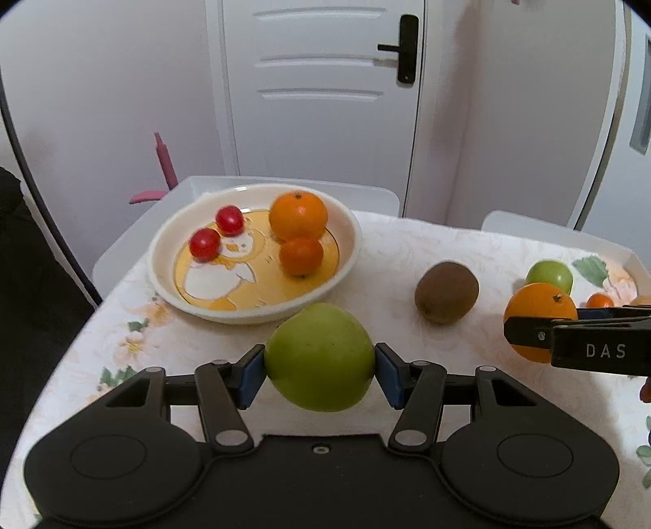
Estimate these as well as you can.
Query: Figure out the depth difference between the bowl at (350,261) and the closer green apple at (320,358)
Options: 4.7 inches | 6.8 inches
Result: 4.7 inches
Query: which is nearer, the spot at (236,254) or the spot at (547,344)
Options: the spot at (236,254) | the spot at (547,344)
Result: the spot at (547,344)
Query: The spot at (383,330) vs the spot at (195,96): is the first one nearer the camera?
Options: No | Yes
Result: Yes
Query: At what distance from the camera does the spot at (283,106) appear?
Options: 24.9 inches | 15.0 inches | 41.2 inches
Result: 41.2 inches
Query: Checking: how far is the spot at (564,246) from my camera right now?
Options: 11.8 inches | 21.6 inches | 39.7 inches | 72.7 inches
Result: 11.8 inches
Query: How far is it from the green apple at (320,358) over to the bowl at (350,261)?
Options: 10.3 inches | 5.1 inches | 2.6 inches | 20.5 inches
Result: 5.1 inches
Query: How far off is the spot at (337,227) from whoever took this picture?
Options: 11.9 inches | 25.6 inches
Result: 11.9 inches
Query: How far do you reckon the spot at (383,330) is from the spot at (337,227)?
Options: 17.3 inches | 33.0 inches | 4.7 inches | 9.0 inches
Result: 4.7 inches
